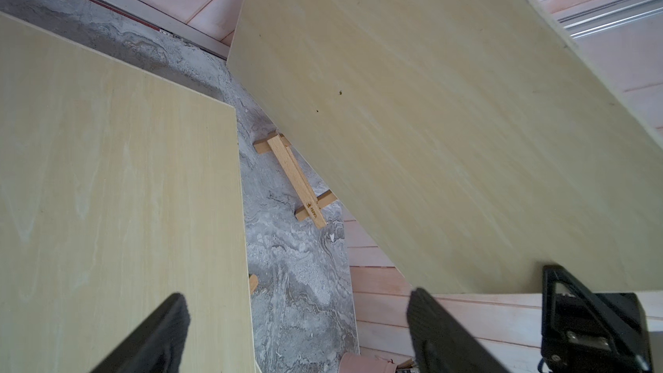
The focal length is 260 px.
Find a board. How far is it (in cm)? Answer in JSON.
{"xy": [401, 57], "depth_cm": 23.7}
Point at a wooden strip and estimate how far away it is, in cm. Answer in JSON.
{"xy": [283, 154], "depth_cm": 46.5}
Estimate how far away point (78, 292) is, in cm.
18.6
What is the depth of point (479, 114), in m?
0.219
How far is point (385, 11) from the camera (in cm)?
22.5
